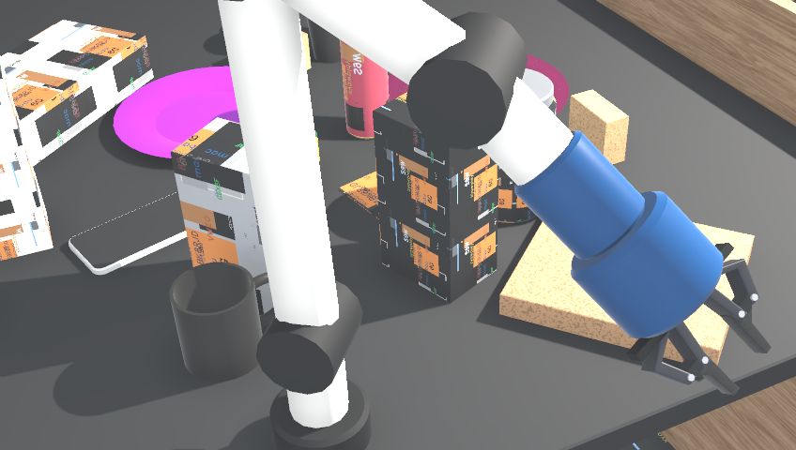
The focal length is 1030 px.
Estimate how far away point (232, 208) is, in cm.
91.2
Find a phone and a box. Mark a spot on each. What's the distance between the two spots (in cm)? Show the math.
Phone: pixel (130, 235), depth ≈ 107.3 cm
Box: pixel (600, 124), depth ≈ 113.3 cm
Gap in the image plane ≈ 51.7 cm
Depth gap = 113.3 - 107.3 = 6.0 cm
Total distance = sqrt(gap in the image plane^2 + depth gap^2) = sqrt(51.7^2 + 6.0^2) = 52.0 cm
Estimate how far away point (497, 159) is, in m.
0.642
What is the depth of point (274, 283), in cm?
73.3
